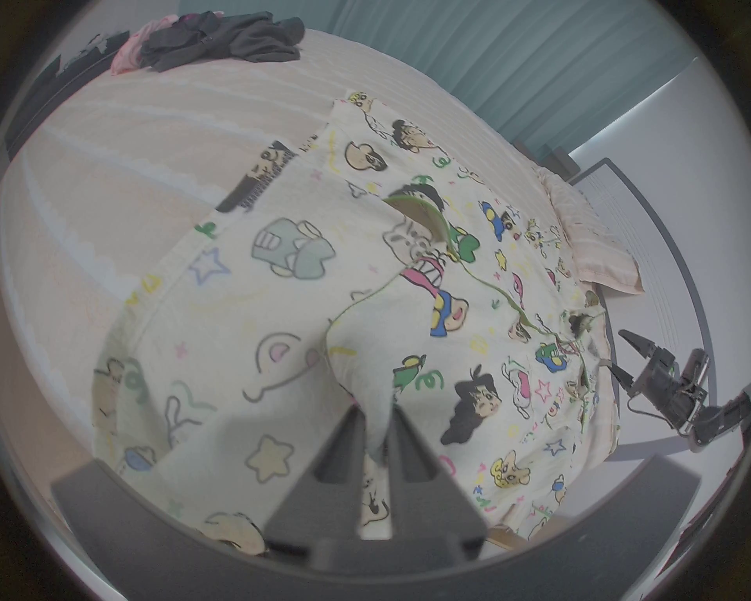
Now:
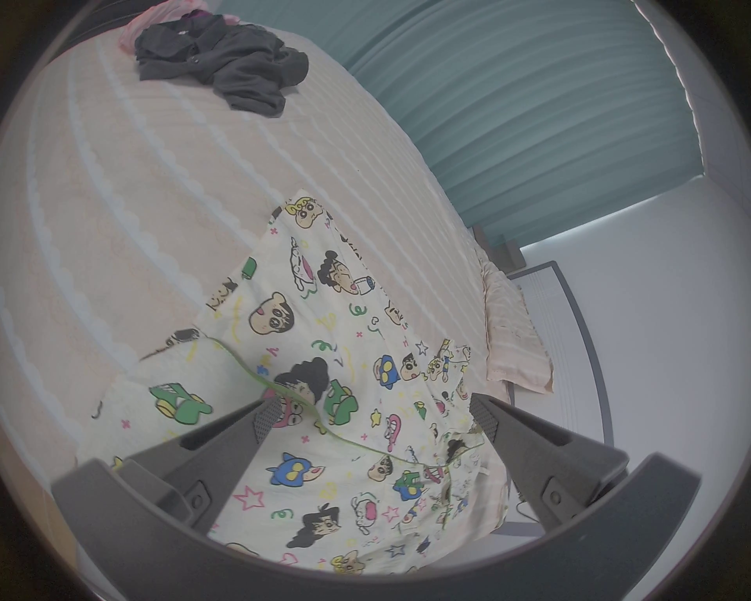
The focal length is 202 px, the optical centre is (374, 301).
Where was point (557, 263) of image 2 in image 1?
[611, 159]
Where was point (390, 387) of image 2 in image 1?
[499, 239]
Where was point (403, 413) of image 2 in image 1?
[521, 270]
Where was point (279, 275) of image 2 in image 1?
[359, 131]
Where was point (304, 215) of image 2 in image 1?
[360, 104]
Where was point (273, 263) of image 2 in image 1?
[350, 124]
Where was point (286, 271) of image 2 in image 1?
[364, 127]
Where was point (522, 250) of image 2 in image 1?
[572, 155]
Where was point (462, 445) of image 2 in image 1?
[586, 316]
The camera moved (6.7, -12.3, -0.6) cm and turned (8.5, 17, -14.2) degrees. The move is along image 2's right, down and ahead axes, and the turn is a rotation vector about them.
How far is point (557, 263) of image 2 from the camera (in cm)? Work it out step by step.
Same point in image 1: (611, 159)
Lens distortion: too large to triangulate
Estimated depth ≈ 106.8 cm
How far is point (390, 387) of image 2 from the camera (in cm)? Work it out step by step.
Same point in image 1: (499, 239)
Lens distortion: too large to triangulate
Estimated depth ≈ 25.9 cm
